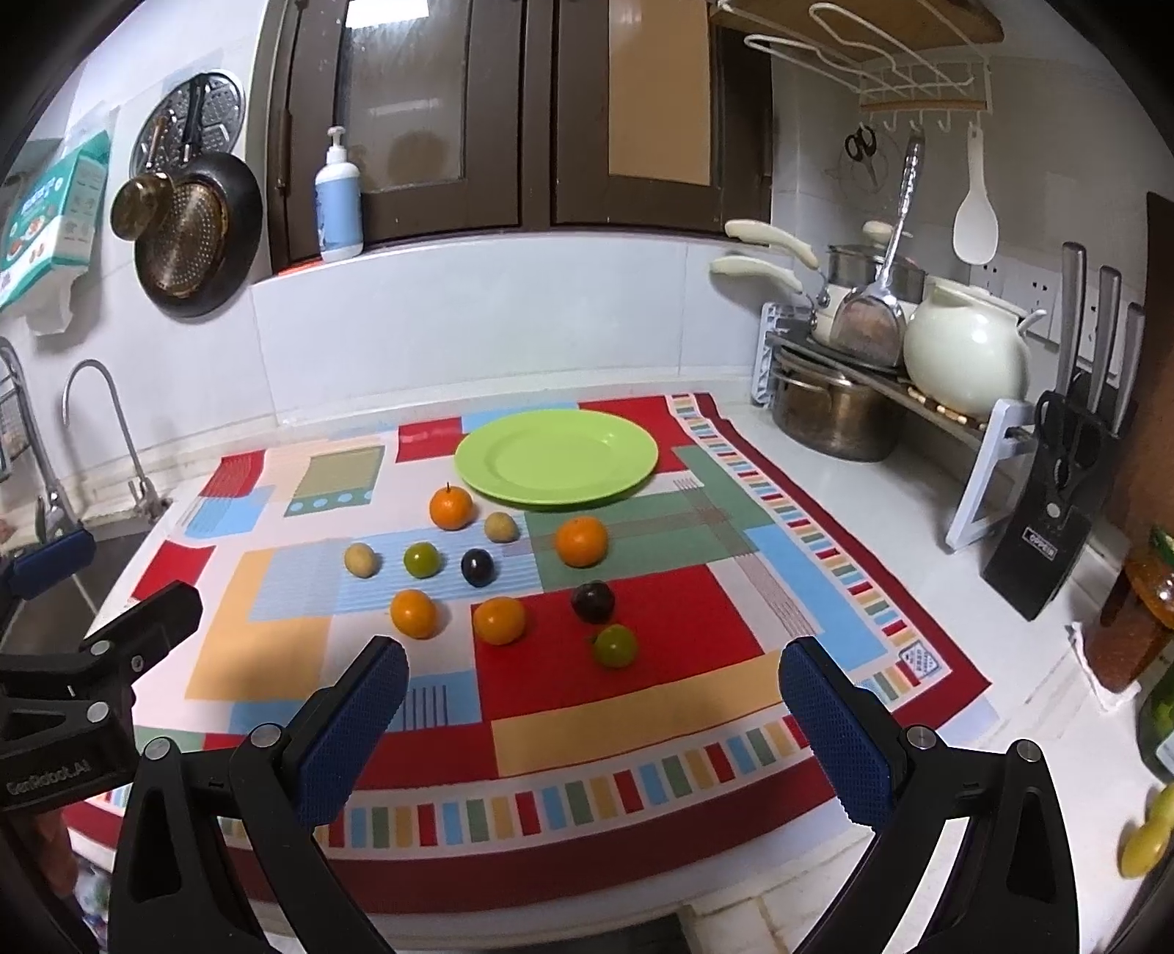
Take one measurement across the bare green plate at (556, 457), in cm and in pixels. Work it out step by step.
Real span: about 21.5 cm
Edge pixels: (455, 457), (657, 457)
Apparent span = 657 - 455 = 202 px
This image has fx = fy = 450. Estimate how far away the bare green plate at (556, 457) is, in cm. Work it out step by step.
Distance from the camera = focal length * real span / apparent span = 450 * 21.5 / 202 = 47.9 cm
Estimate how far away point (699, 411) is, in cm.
61.4
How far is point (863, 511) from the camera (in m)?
0.423
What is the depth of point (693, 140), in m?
0.514
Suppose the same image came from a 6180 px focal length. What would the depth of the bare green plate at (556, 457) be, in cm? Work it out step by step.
Distance from the camera = focal length * real span / apparent span = 6180 * 21.5 / 202 = 657.8 cm
